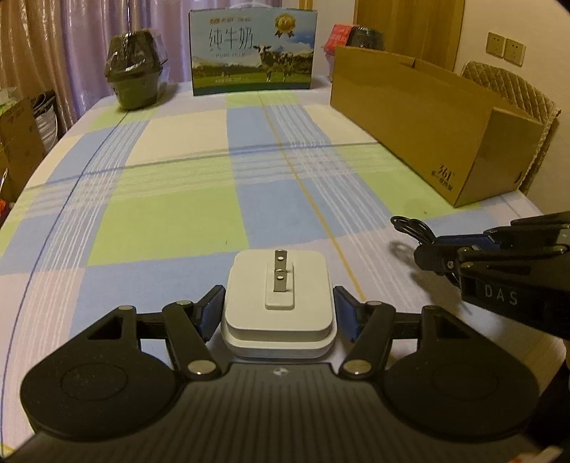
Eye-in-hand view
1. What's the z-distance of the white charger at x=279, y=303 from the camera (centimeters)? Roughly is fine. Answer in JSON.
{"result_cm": 13}
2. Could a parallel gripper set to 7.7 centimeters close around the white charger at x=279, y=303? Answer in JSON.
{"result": true}
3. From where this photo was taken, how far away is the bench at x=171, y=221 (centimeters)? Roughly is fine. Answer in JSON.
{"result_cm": 23}
